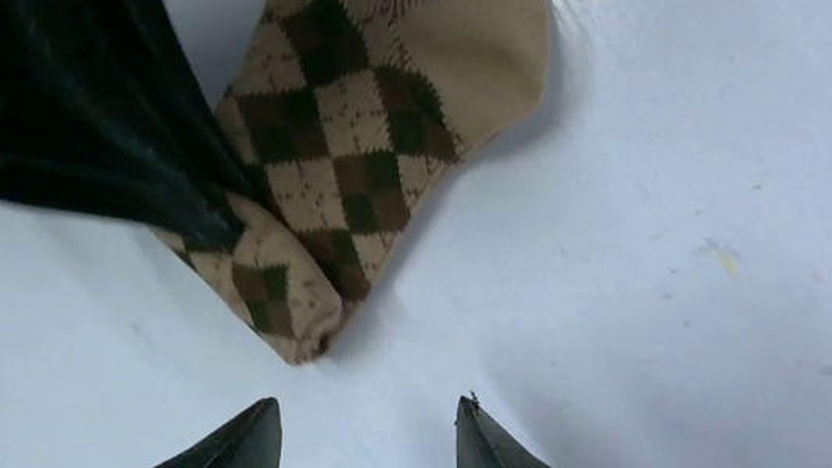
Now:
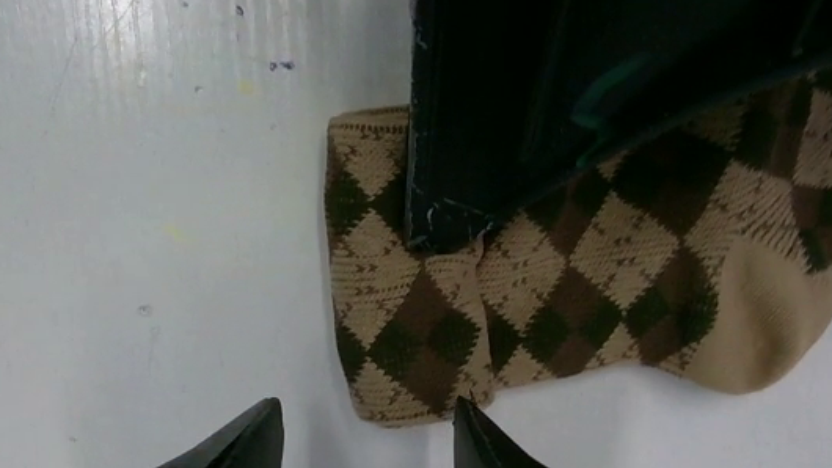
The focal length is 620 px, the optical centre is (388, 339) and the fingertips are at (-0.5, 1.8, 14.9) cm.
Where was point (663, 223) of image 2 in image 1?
[352, 71]
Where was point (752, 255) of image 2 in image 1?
[416, 21]
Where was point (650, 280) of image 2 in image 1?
[382, 111]
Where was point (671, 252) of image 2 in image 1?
[373, 81]
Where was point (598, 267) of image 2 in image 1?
[345, 141]
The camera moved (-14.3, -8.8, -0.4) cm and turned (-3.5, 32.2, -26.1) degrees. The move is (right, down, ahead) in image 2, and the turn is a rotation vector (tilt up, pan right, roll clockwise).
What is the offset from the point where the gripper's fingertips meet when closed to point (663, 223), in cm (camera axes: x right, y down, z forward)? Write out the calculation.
In image 1: (352, 71)
Lens distortion: small
Without the rotation = (352, 71) rotated by (3.5, -32.2, 26.1) degrees = (126, -94)
Parallax in x = 126 - 663 = -537 px
Pixels from centre = 126 - 388 = -262 px
Depth = (focal length * move right - pixels from centre * move ahead) / parallax = (620 * (-14.3) - (-262) * (-0.4)) / (-537) = (-8866 - 104.8) / (-537) = -8970.8 / (-537) = 16.7 cm
Right of the camera = (x - centre x) * depth / focal length = (663 - 388) * 16.7 / 620 = 7.4 cm
Down from the camera = (y - centre y) * depth / focal length = (223 - 339) * 16.7 / 620 = -3.1 cm
From the fingertips = (right, down, depth) - fingertips = (7.4, -3.1, 16.7) - (-0.5, 1.8, 14.9) = (7.9, -4.9, 1.8) cm
Is that point where the fingertips would close? no
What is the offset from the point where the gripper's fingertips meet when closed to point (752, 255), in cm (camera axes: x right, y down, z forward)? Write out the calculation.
In image 1: (416, 21)
Lens distortion: small
Without the rotation = (416, 21) rotated by (3.5, -32.2, 26.1) degrees = (220, -87)
Parallax in x = 220 - 752 = -532 px
Pixels from centre = 220 - 388 = -168 px
Depth = (focal length * move right - pixels from centre * move ahead) / parallax = (620 * (-14.3) - (-168) * (-0.4)) / (-532) = (-8866 - 67.2) / (-532) = -8933.2 / (-532) = 16.8 cm
Right of the camera = (x - centre x) * depth / focal length = (752 - 388) * 16.8 / 620 = 9.9 cm
Down from the camera = (y - centre y) * depth / focal length = (255 - 339) * 16.8 / 620 = -2.3 cm
From the fingertips = (right, down, depth) - fingertips = (9.9, -2.3, 16.8) - (-0.5, 1.8, 14.9) = (10.4, -4.1, 1.9) cm
Is that point where the fingertips would close? no
